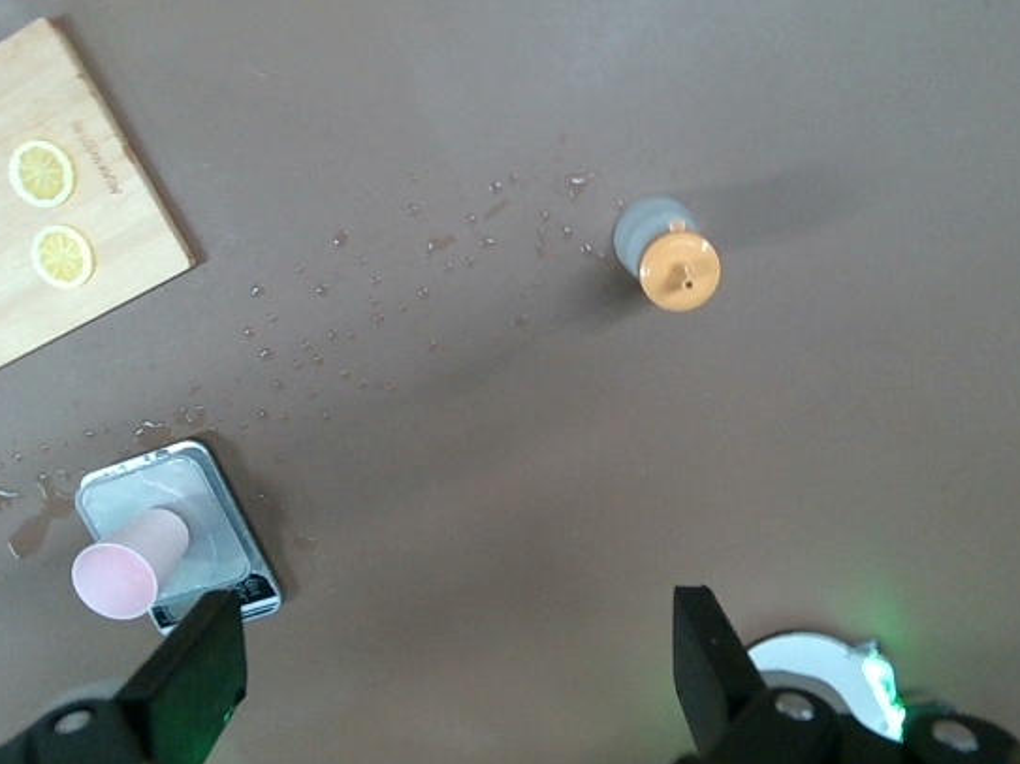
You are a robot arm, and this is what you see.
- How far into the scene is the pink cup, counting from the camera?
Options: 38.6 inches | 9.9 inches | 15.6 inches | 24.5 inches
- 24.5 inches
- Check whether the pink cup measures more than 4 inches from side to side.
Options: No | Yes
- No
